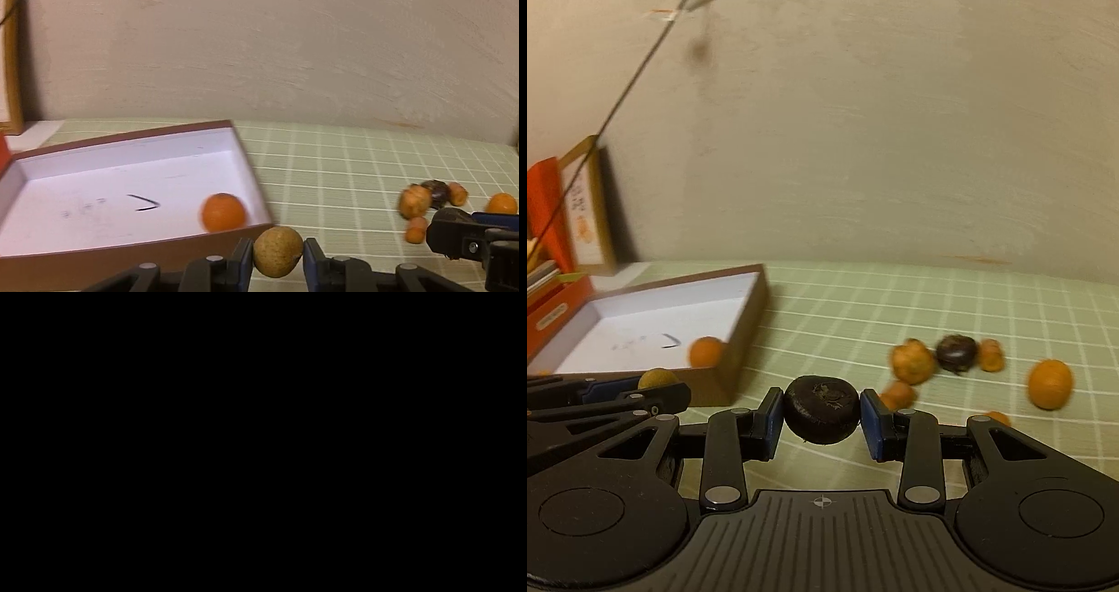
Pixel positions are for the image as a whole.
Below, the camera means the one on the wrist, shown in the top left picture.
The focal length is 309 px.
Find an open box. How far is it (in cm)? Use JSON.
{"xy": [129, 256], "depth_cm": 20.0}
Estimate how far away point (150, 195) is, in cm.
31.8
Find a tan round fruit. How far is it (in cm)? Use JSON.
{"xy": [277, 252], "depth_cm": 13.8}
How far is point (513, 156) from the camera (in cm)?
43.5
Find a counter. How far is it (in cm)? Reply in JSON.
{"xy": [348, 173], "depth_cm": 37.3}
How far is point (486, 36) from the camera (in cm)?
40.0
